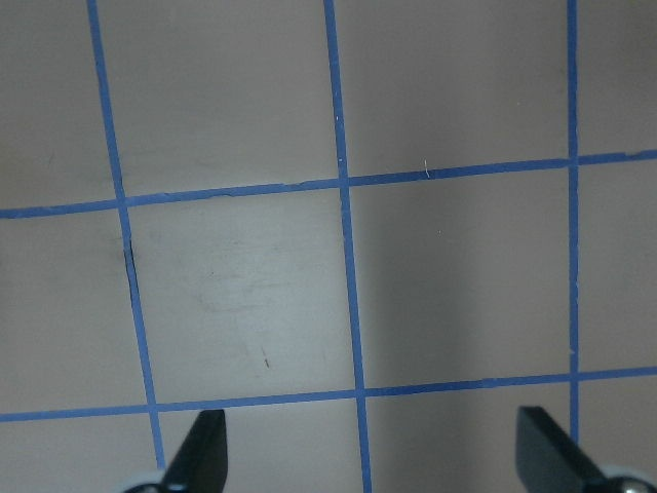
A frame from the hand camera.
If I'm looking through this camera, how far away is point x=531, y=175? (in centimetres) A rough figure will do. 50 centimetres
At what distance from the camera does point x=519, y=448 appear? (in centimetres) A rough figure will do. 14 centimetres
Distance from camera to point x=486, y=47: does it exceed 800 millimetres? No
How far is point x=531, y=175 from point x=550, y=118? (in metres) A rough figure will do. 0.06 metres
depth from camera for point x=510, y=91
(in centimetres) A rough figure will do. 49 centimetres
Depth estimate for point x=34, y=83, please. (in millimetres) 495 millimetres
